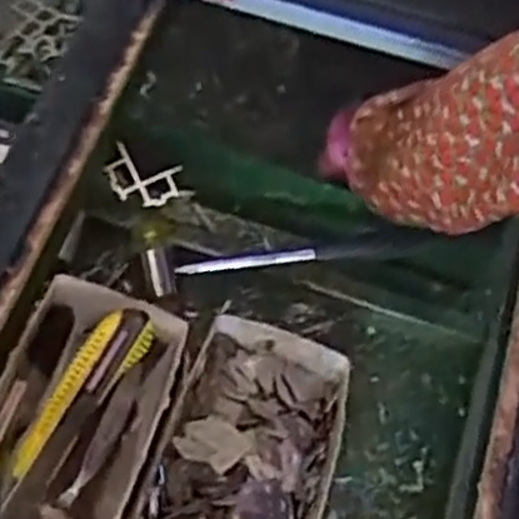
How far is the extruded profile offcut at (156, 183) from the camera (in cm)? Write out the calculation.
Edges: (105, 164), (188, 198)
Physical size ≈ 7.5 cm
Apparent size = sqrt((188 - 105)^2 + (198 - 164)^2) = 90 px
Focal length ≈ 850 px
Distance from the camera = focal length * physical size / apparent size = 850 * 7.5 / 90 = 70.8 cm
